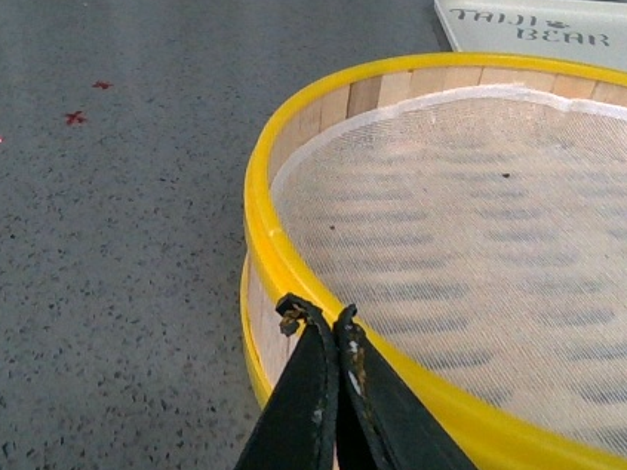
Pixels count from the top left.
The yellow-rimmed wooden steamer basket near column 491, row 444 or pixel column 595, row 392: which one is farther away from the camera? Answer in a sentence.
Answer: Between the yellow-rimmed wooden steamer basket near column 491, row 444 and pixel column 595, row 392, the one lying at greater depth is pixel column 595, row 392.
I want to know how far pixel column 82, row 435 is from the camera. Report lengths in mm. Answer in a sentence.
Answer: The estimated depth of pixel column 82, row 435 from the camera is 174 millimeters.
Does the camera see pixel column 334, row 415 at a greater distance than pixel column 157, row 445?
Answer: No
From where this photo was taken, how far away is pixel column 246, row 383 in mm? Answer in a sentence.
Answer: Measured from the camera, pixel column 246, row 383 is 196 millimeters away.
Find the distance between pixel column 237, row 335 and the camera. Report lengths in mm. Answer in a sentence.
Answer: Measured from the camera, pixel column 237, row 335 is 213 millimeters away.
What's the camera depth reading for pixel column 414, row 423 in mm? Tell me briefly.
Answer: The depth of pixel column 414, row 423 is 75 millimeters.
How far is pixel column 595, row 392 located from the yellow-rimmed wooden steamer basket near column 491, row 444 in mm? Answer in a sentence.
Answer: The estimated distance from the yellow-rimmed wooden steamer basket near column 491, row 444 to pixel column 595, row 392 is 73 millimeters.
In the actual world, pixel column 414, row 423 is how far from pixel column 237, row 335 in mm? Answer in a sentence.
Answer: The segment joining pixel column 414, row 423 and pixel column 237, row 335 has a length of 143 millimeters.
